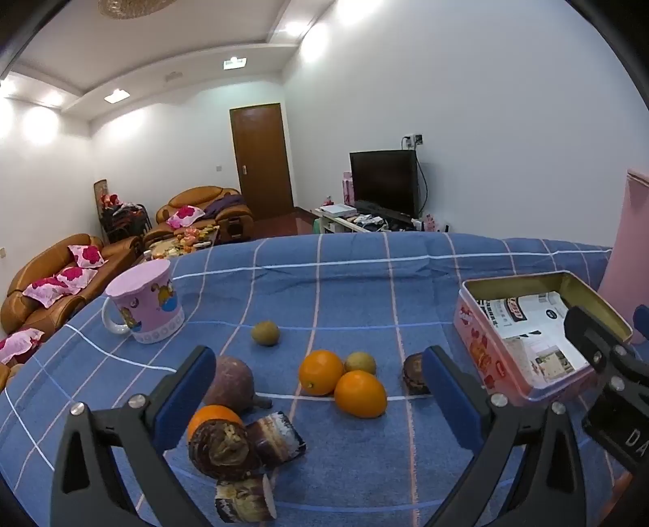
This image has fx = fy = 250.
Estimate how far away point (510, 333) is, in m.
0.207
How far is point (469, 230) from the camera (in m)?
1.226
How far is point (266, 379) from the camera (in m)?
0.209
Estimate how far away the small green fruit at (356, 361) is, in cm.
20.3
